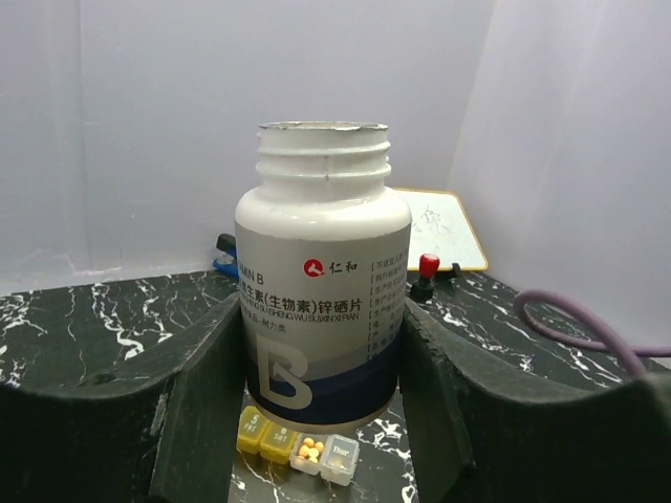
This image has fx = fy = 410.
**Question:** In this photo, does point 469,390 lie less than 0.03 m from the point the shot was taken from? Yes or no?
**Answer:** No

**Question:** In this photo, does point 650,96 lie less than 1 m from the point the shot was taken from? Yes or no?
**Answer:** Yes

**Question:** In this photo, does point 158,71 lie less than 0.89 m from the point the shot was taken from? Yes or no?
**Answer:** Yes

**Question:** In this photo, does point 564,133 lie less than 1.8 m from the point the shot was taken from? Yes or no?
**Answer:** Yes

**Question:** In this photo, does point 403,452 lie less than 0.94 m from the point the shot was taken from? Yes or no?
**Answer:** Yes

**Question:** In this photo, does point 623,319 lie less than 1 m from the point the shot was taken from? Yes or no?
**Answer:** Yes

